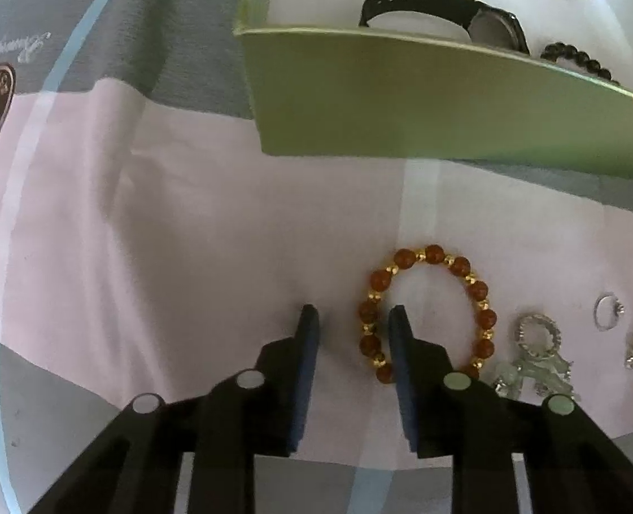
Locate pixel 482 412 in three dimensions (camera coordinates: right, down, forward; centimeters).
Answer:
(3.5, 3.5, 6.4)

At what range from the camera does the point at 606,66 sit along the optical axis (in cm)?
14.4

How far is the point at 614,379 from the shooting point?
125 millimetres

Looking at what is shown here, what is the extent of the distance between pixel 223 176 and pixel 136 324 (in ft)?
0.213

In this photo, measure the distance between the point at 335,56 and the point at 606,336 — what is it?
0.177m

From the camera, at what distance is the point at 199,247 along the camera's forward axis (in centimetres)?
12.5

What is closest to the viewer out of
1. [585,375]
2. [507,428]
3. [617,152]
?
[507,428]

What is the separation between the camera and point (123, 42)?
12.3 cm

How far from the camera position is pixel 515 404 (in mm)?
67

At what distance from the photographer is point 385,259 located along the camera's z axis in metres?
0.128

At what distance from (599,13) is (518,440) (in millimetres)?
304

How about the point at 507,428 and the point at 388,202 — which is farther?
the point at 388,202

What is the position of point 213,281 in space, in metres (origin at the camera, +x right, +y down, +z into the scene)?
(-0.038, 0.009, 0.124)

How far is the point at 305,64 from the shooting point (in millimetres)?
72

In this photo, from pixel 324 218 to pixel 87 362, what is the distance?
117mm

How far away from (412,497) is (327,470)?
4.0cm

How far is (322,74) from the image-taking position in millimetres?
76

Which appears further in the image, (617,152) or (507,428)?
(617,152)

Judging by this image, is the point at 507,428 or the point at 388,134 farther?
the point at 388,134

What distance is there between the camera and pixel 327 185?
0.130 meters

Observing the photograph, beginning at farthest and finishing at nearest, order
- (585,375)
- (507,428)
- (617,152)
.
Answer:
(585,375)
(617,152)
(507,428)

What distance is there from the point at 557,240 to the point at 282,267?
0.123 metres

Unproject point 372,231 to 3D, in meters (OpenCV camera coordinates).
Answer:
(0.021, -0.009, 0.129)
